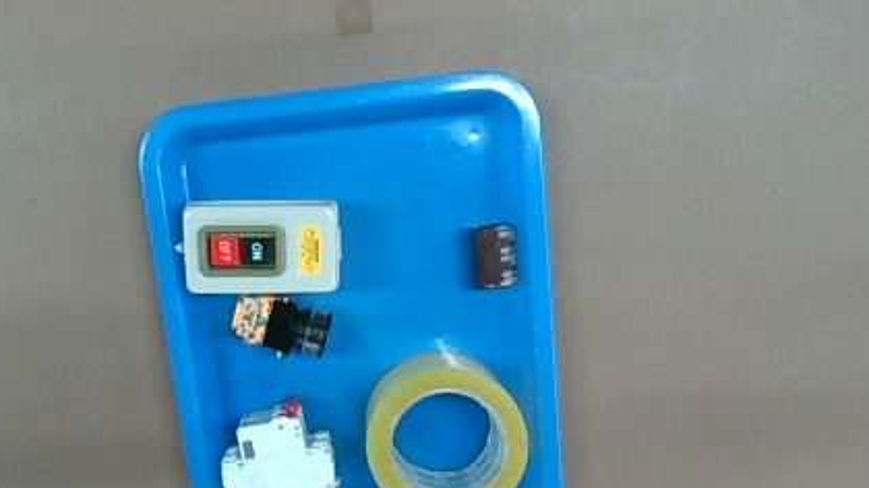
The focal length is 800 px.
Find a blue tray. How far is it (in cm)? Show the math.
Position in the image: (336, 116)
Endpoints: (167, 345), (554, 303)
Size in pixels = sqrt((554 - 167)^2 + (345 - 303)^2) = 389 px
Actual size: about 26.5 cm
Distance from the camera = focal length * actual size / size in pixels = 800 * 26.5 / 389 = 54.5 cm
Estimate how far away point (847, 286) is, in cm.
57.3
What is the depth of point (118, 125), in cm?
54.4
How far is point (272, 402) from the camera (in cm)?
59.1
